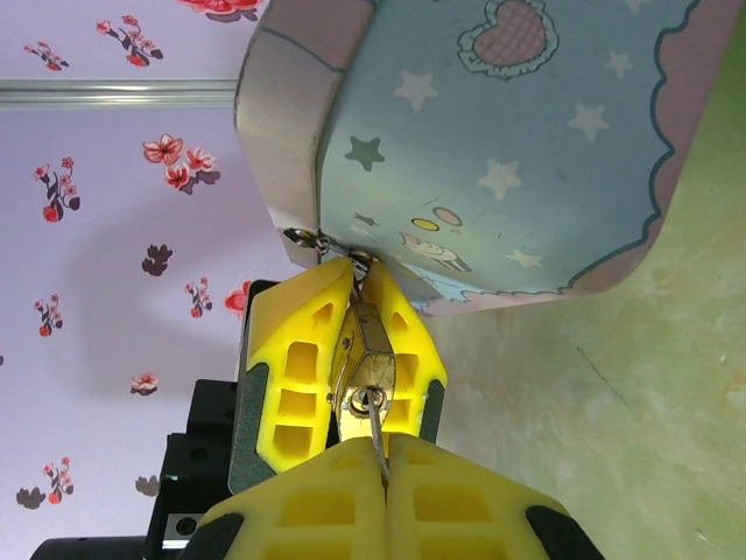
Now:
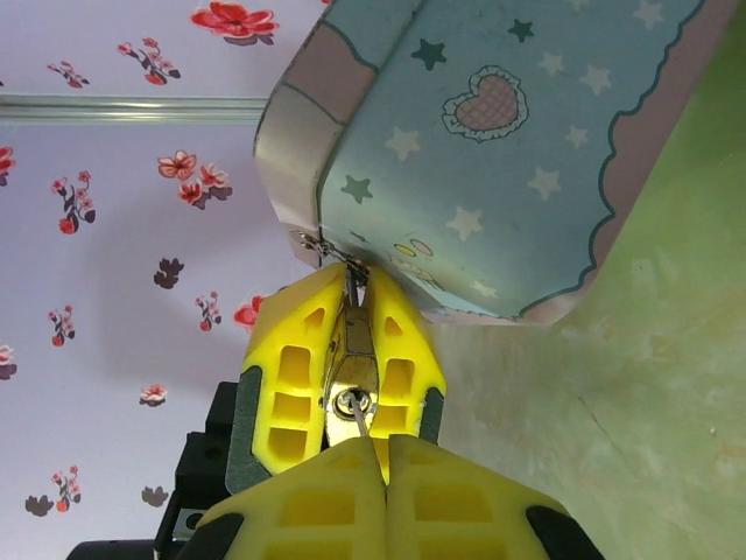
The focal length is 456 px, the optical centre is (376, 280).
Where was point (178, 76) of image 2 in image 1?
[161, 56]
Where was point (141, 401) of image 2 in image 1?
[133, 390]
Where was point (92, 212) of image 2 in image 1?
[77, 199]
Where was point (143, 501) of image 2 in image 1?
[137, 491]
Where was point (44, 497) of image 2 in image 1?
[36, 489]
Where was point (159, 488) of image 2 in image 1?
[152, 477]
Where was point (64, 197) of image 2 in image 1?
[47, 184]
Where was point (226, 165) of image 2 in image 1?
[213, 148]
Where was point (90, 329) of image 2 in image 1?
[78, 318]
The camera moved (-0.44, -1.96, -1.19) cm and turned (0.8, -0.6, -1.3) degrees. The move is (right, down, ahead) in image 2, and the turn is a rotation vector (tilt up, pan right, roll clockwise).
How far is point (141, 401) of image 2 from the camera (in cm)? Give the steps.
Match in image 1: (133, 390)
Lens distortion: small
Without the rotation = (133, 390) rotated by (-0.8, 0.6, 1.3) degrees = (136, 391)
Shift in y = 391 - 401 = -10 px
Pixels from centre = 391 - 280 = 111 px
Depth = (focal length × move down - pixels from centre × move ahead) / shift = (456 × (-1.96) - 111 × (-1.19)) / (-10) = (-893.76 - (-132.09)) / (-10) = -761.67 / (-10) = 76.2 cm
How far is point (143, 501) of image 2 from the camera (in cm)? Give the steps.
Match in image 1: (137, 491)
Lens distortion: small
Without the rotation = (137, 491) rotated by (-0.8, 0.6, 1.3) degrees = (137, 492)
Shift in y = 492 - 501 = -9 px, too small to triangulate
Estimated depth ≈ 74.2 cm
